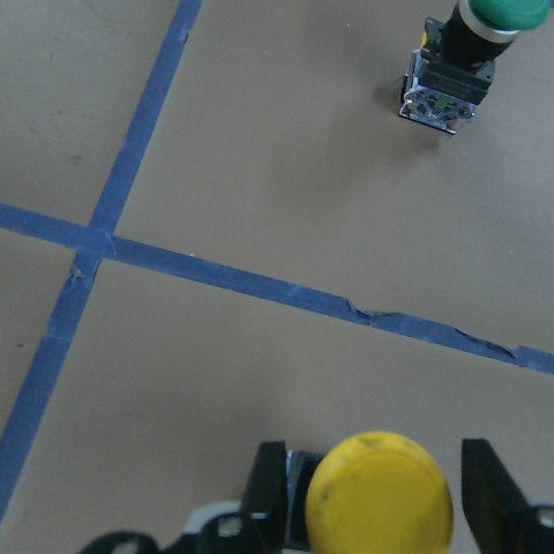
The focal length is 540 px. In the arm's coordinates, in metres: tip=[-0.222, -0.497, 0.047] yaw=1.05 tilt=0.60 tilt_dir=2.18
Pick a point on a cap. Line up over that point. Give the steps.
Cap: pixel (380, 494)
Going straight down, the gripper lands at: (373, 470)
Error right in the image ≈ -0.005 m
Error up in the image ≈ -0.007 m
Image right, in the arm's axes = (cos(yaw), sin(yaw)) = (cos(1.05), sin(1.05)) = (0.498, 0.867)
Image up, in the arm's axes = (-sin(yaw), cos(yaw)) = (-0.867, 0.498)
Move = error right × image right + error up × image up = -0.005 × (0.498, 0.867) + (-0.007) × (-0.867, 0.498) = (0.004, -0.008) m
Target = tip + move = (-0.222, -0.497) + (0.004, -0.008) = (-0.218, -0.505) m
Length of the move = √(0.004² + (-0.008)²) = 0.009 m
Lined up before the move (within 0.02 m)? 0.009 < 0.02, so yes
